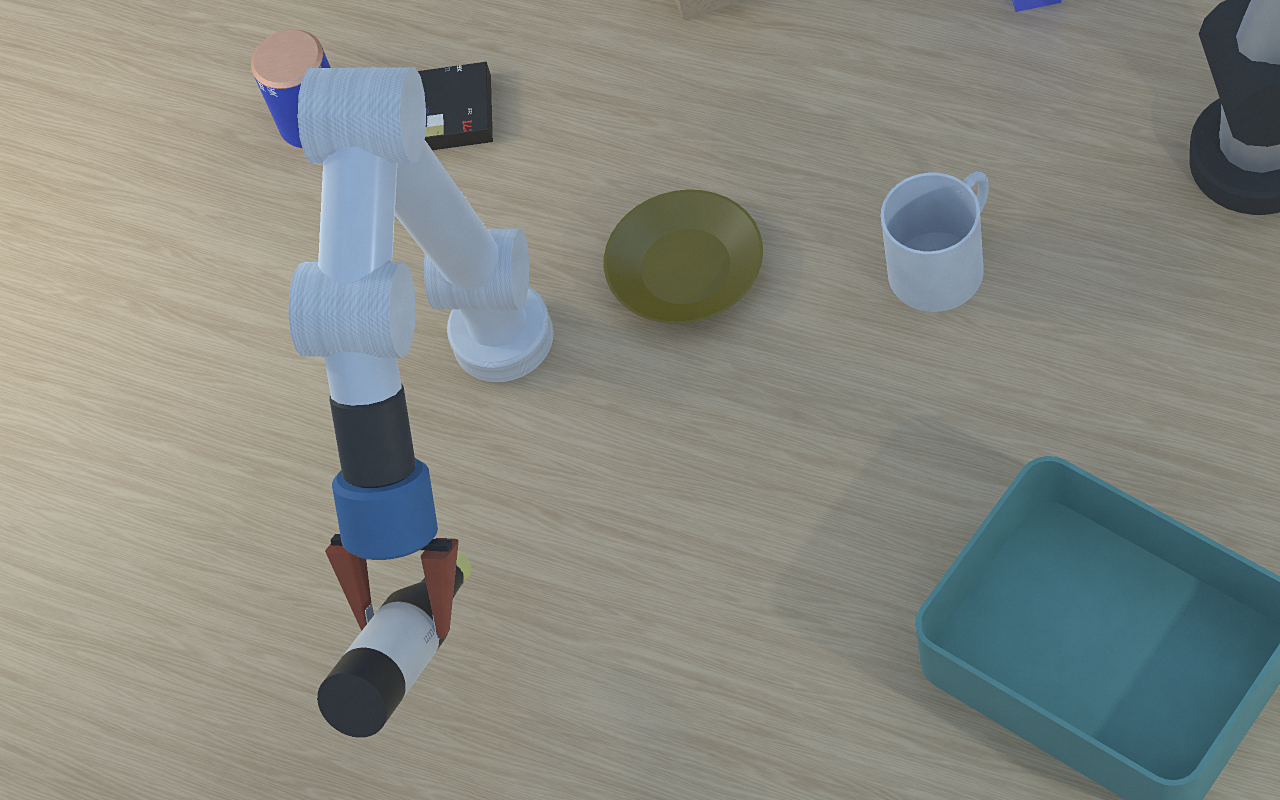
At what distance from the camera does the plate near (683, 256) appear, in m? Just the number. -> 2.45
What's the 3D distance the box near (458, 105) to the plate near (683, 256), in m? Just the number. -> 0.30
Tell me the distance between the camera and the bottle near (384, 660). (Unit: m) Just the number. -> 2.03
